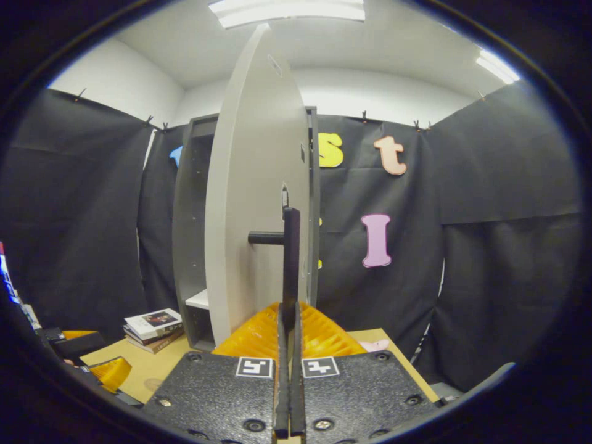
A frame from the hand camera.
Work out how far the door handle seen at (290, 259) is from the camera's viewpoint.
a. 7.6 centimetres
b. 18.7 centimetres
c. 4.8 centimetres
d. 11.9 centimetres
d.

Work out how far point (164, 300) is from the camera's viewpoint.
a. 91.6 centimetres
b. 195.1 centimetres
a.

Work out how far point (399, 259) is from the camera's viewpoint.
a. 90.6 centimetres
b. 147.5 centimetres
a.

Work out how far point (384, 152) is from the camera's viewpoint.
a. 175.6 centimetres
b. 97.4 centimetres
b.

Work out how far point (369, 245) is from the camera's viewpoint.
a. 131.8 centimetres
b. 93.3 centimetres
b.

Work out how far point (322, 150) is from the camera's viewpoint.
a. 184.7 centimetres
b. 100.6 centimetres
b.

